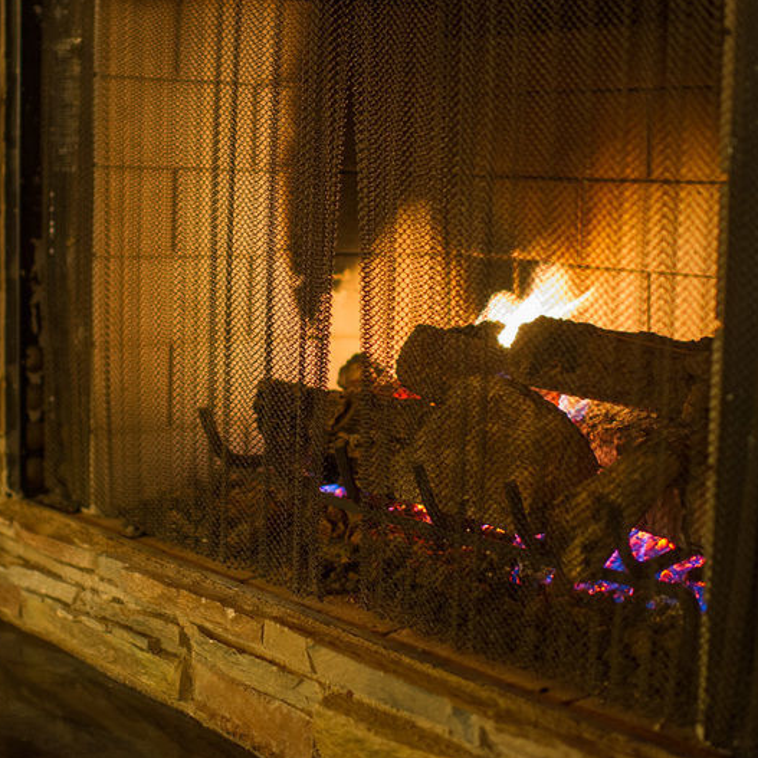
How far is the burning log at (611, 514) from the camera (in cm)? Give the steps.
Edges: (680, 430), (560, 568)
Real span ≈ 24.5 cm
Span in pixels = √((680 - 560)² + (568 - 430)²) = 183 px
Focal length ≈ 1260 px
Distance = focal length · real span / span in pixels = 1260 · 24.5 / 183 = 168.7 cm
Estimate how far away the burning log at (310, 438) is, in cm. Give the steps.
Edges: (251, 405), (418, 428)
Real span ≈ 26.4 cm
Span in pixels = √((418 - 251)² + (428 - 405)²) = 169 px
Distance = focal length · real span / span in pixels = 1260 · 26.4 / 169 = 196.8 cm
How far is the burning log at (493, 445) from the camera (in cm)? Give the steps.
Edges: (424, 419), (544, 529)
Real span ≈ 23.0 cm
Span in pixels = √((544 - 424)² + (529 - 419)²) = 163 px
Distance = focal length · real span / span in pixels = 1260 · 23.0 / 163 = 177.8 cm
